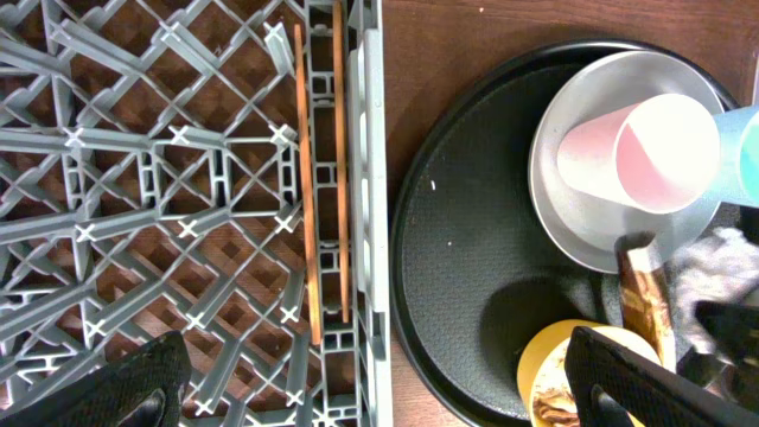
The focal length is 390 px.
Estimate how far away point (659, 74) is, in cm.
32.4
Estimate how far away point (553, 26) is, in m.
0.325
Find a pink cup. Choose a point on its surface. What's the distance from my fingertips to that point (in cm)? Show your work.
Where the fingertips would meet: pixel (376, 350), depth ≈ 9.5 cm
Pink cup: pixel (638, 154), depth ≈ 25.9 cm
Ahead = object depth - fingertip depth = 25.9 - 9.5 = 16.4 cm
Right of the fingertips ≈ 17.6 cm
Down from the fingertips ≈ -7.4 cm
Total distance = √(ahead² + right² + down²) = √(16.4² + 17.6² + (-7.4)²) = 25.2 cm
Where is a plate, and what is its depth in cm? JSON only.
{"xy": [586, 221], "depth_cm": 34.2}
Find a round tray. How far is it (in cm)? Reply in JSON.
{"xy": [486, 285], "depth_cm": 34.0}
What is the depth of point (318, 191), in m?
0.299
